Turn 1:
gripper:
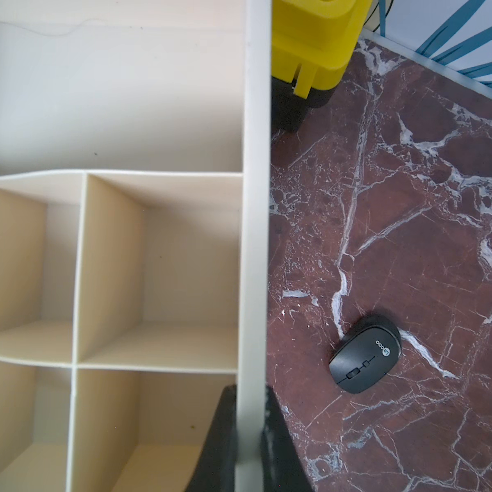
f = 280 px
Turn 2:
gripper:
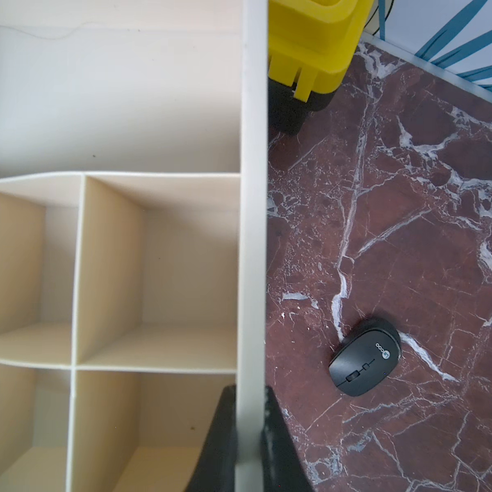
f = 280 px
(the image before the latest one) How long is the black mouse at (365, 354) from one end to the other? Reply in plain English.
About 0.099 m, I think.
